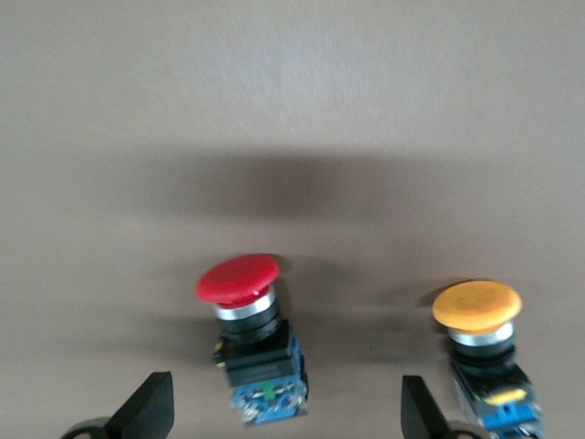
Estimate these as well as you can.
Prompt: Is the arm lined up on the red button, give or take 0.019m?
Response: no

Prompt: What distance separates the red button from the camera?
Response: 0.177m

